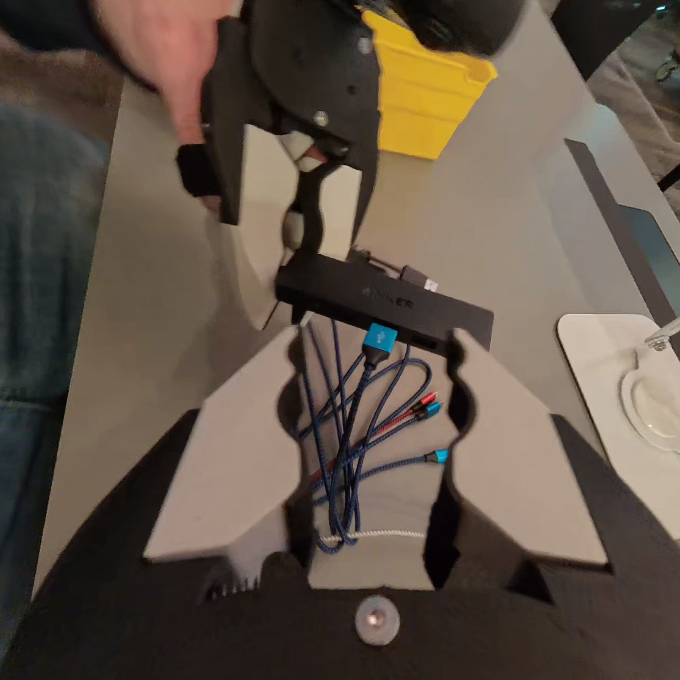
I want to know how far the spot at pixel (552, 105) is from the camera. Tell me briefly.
The spot at pixel (552, 105) sits 61.3cm from the camera.

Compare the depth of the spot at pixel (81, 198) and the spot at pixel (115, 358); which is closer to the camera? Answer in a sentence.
Of the spot at pixel (115, 358) and the spot at pixel (81, 198), the one nearer the lens is the spot at pixel (115, 358).

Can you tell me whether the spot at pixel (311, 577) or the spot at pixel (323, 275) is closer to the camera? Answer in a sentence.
Comparing the spot at pixel (311, 577) and the spot at pixel (323, 275), the smaller distance from the camera belongs to the spot at pixel (323, 275).

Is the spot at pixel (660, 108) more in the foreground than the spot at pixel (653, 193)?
no

